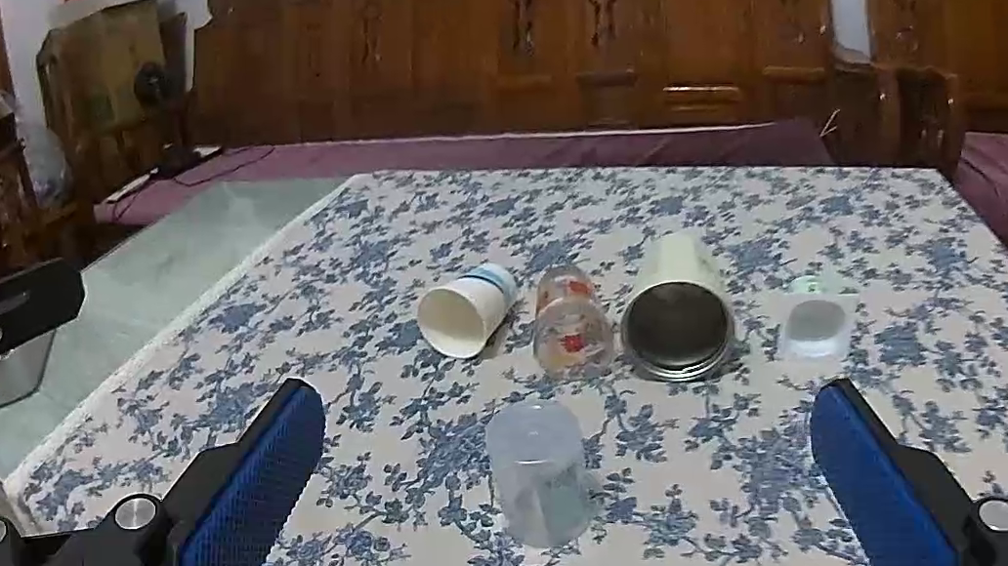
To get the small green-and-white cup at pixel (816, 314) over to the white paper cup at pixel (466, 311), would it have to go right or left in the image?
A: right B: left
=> B
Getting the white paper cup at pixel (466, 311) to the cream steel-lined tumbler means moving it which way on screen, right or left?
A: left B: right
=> B
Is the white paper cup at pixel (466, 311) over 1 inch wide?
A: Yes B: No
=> A
